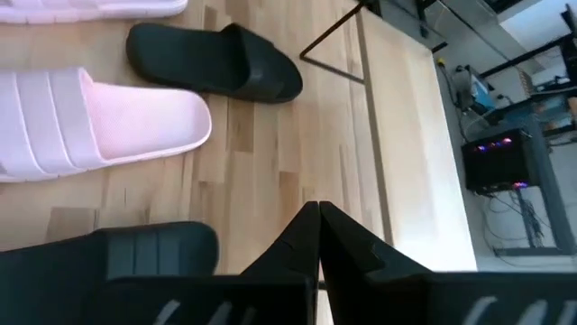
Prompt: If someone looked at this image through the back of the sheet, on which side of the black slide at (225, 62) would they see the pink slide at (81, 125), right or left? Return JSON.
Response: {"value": "right"}

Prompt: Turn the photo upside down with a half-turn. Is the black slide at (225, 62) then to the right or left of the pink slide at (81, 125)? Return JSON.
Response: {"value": "left"}

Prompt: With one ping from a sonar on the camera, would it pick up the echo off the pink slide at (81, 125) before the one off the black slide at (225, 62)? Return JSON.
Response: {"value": "yes"}

